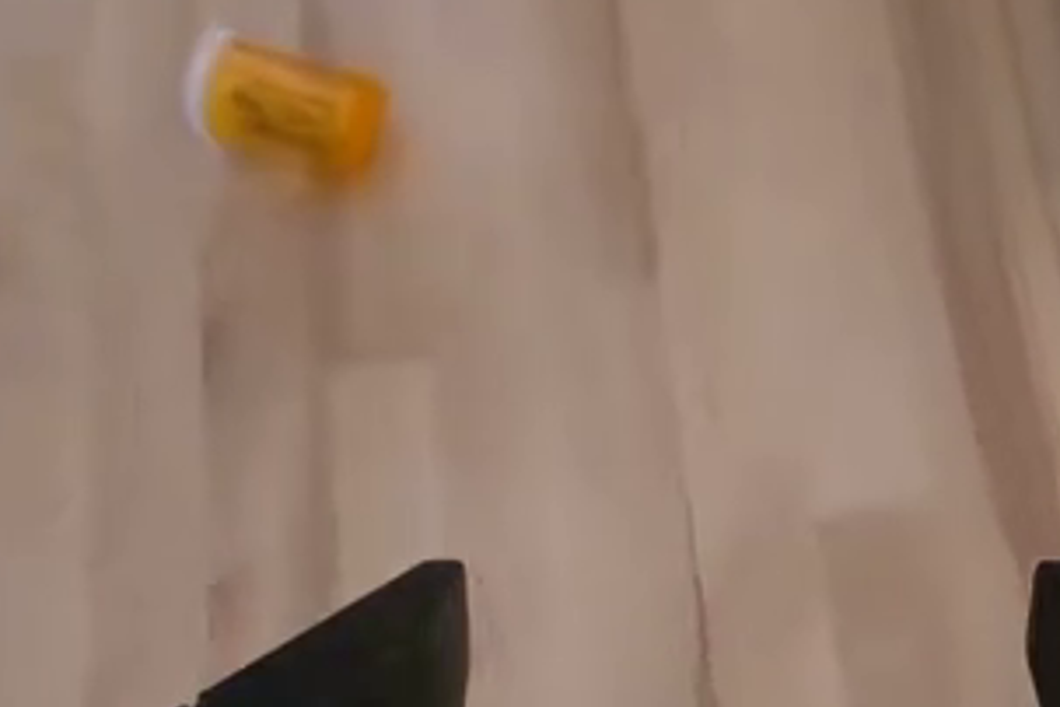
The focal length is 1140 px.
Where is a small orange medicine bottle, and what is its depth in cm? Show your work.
Position in the image: (271, 103)
Endpoints: (185, 76), (378, 138)
Span in pixels = sqrt((378 - 185)^2 + (138 - 76)^2) = 203 px
True span: about 7.8 cm
Depth = focal length * true span / span in pixels = 1140 * 7.8 / 203 = 43.8 cm
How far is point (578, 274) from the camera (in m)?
0.46
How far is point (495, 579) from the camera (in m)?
0.43
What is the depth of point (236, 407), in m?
0.45
